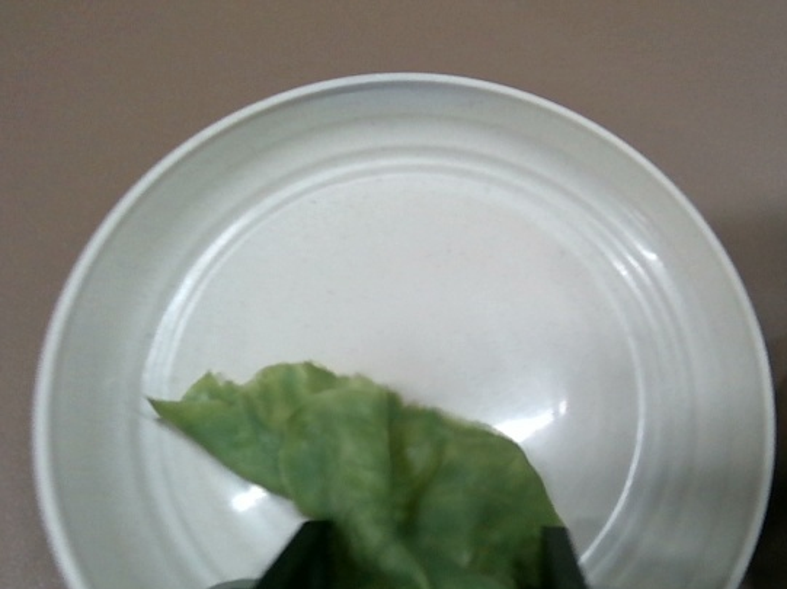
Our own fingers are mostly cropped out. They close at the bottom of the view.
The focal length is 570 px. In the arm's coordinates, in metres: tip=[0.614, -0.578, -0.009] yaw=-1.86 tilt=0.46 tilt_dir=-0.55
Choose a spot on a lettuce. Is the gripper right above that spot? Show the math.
Lettuce: pixel (438, 508)
Where the gripper would land: (434, 568)
Gap right in the image ~ -0.001 m
Gap up in the image ~ 0.015 m
Image right, in the arm's axes = (cos(yaw), sin(yaw)) = (cos(-1.86), sin(-1.86)) = (-0.285, -0.958)
Image up, in the arm's axes = (-sin(yaw), cos(yaw)) = (0.958, -0.285)
Move = gap right * image right + gap up * image up = -0.001 * (-0.285, -0.958) + 0.015 * (0.958, -0.285) = (0.015, -0.003) m
New position = tip + move = (0.614, -0.578) + (0.015, -0.003) = (0.629, -0.581) m
Distance to move = sqrt(0.015**2 + (-0.003)**2) = 0.015 m
Lined up (within 0.02 m)? 0.015 < 0.02, so yes
